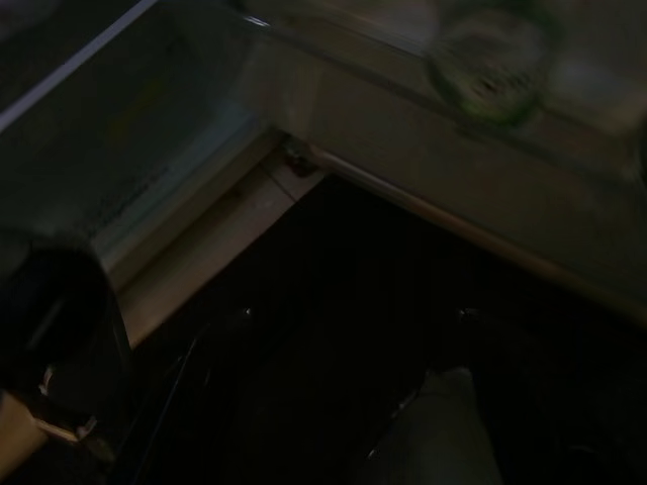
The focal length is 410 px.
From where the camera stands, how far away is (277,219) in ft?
2.068

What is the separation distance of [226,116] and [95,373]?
0.403 metres

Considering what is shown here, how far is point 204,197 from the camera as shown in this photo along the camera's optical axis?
2.031 ft

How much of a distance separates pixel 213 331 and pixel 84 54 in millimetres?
445

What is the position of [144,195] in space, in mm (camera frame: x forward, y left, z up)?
(570, 252, 58)

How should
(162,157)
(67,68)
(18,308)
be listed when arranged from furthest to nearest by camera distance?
(162,157), (67,68), (18,308)

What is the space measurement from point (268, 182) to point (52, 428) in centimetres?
42.6

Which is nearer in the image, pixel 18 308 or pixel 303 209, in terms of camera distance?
pixel 18 308

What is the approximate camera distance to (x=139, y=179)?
57.3 cm

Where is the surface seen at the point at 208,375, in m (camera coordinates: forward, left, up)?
(0.083, 0.023, -0.028)

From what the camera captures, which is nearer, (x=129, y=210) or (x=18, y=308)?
(x=18, y=308)

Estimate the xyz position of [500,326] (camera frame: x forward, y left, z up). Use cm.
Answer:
(9.5, -4.1, -2.1)

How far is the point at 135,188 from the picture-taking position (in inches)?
22.51

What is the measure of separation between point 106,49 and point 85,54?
2.1 centimetres

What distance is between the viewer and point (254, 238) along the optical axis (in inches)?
24.82

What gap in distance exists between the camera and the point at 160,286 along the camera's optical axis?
24.85 inches

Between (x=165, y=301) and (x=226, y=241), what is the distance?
0.131 meters

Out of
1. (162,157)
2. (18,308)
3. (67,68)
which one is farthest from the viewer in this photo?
(162,157)

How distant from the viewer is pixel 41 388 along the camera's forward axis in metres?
0.271

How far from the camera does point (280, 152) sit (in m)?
0.657

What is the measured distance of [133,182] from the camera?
0.564m

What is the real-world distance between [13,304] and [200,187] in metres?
0.372
